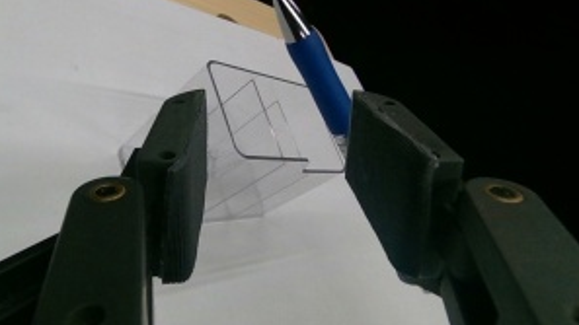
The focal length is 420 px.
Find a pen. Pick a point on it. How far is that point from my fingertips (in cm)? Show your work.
Where the fingertips would meet: at (287, 130), depth ≈ 11.2 cm
Pen: at (320, 74), depth ≈ 14.4 cm
Ahead = object depth - fingertip depth = 14.4 - 11.2 = 3.2 cm
Right of the fingertips ≈ 1.4 cm
Down from the fingertips ≈ -1.8 cm
Total distance = √(ahead² + right² + down²) = √(3.2² + 1.4² + (-1.8)²) = 3.9 cm
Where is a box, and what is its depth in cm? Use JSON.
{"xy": [256, 143], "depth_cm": 26.4}
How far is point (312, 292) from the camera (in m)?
0.351
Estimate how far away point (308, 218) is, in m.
0.401
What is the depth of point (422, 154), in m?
0.079
